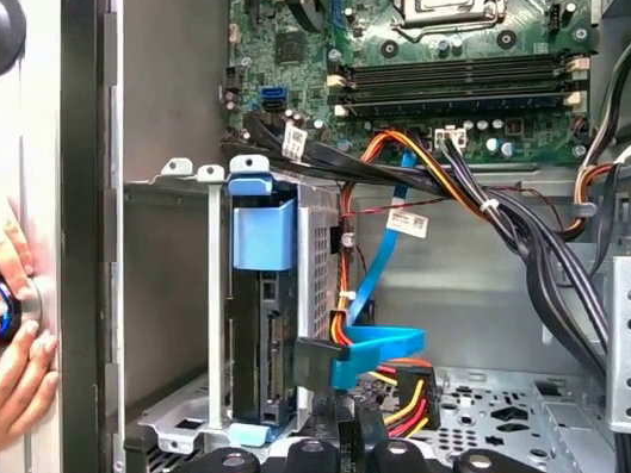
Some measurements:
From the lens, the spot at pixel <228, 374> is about 212 mm away.
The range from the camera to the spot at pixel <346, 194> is 277 mm.
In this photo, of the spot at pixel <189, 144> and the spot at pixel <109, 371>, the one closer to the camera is the spot at pixel <109, 371>.
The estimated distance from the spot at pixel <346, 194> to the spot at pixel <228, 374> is 122 mm.
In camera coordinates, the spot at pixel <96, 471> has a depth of 203 mm.
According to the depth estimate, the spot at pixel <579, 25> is 290 mm from the camera.
